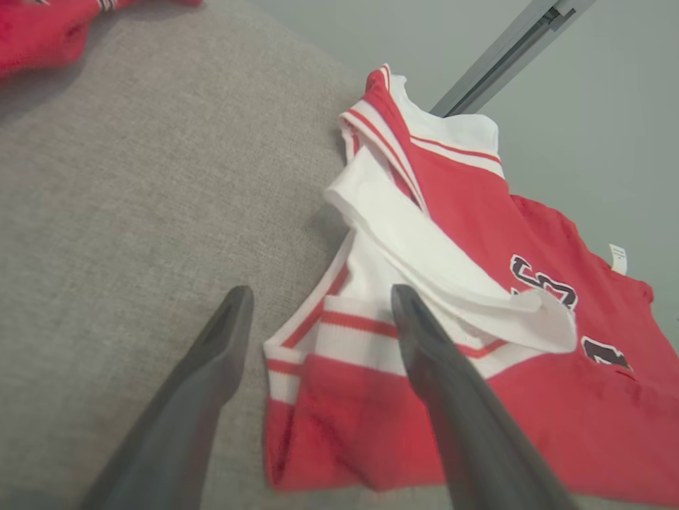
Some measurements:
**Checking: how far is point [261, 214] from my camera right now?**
0.140 meters.

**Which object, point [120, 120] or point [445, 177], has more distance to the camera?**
Point [445, 177].

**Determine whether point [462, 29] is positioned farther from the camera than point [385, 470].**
Yep.

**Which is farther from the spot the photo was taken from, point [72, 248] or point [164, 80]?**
Point [164, 80].

